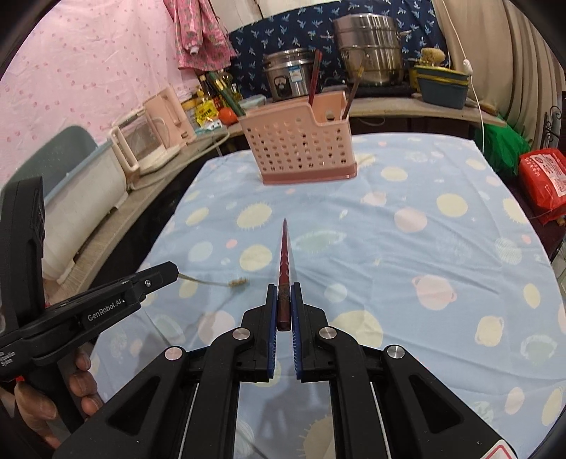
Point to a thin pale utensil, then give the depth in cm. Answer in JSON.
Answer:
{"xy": [212, 282], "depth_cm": 28.4}

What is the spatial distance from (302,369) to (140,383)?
0.053 m

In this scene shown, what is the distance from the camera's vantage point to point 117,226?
15.61 inches

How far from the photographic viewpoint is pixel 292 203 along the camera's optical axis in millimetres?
358

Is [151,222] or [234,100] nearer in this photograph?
[234,100]

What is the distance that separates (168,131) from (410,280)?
0.831 meters

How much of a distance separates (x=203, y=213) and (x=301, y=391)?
1.214 ft

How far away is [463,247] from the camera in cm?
20.3

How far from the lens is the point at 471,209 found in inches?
9.22

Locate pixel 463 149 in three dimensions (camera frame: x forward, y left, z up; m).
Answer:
(0.351, -0.418, 0.207)

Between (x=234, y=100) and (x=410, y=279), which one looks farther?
(x=234, y=100)

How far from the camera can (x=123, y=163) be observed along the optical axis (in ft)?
1.740

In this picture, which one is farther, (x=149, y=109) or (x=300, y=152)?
(x=149, y=109)

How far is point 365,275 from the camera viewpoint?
0.744 ft

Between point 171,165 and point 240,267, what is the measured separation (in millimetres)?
480

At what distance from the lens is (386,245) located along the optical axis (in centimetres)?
24.5

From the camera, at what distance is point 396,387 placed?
4.7 centimetres

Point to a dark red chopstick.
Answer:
(284, 268)

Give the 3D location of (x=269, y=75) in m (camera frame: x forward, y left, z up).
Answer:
(0.807, 0.072, 0.747)
